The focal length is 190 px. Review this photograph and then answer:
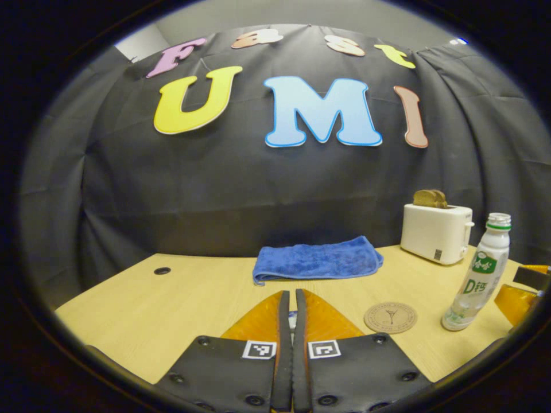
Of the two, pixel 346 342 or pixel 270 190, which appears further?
pixel 270 190

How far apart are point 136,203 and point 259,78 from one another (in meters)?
0.71

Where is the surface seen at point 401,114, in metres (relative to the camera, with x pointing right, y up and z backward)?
(0.484, 0.419, -0.497)

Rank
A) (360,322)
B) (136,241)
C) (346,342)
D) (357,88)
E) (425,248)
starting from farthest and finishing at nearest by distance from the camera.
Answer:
(136,241) > (357,88) > (425,248) > (360,322) > (346,342)

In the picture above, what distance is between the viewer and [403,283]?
31.1cm

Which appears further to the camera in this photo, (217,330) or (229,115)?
(229,115)

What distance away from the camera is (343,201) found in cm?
55.6

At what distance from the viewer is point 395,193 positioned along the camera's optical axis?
0.55 metres

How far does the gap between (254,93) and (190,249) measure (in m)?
0.69

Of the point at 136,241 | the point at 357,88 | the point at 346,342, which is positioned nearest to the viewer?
the point at 346,342

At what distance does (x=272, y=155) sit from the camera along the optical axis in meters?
0.55

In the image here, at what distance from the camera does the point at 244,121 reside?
0.54 meters

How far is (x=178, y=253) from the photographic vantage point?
607 millimetres

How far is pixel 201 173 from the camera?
553 millimetres

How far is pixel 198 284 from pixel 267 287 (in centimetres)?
18.4

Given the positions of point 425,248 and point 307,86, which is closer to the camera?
point 425,248

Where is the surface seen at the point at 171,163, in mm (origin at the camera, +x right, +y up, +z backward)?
(-361, 167, -540)

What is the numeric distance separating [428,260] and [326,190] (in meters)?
0.42

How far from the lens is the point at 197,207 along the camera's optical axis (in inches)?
22.20

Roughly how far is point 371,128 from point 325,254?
1.655 feet

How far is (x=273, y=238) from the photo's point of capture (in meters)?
0.58

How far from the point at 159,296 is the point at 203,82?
32.57 inches

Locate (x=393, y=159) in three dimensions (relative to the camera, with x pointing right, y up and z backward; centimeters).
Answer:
(41.7, 19.6, -52.9)
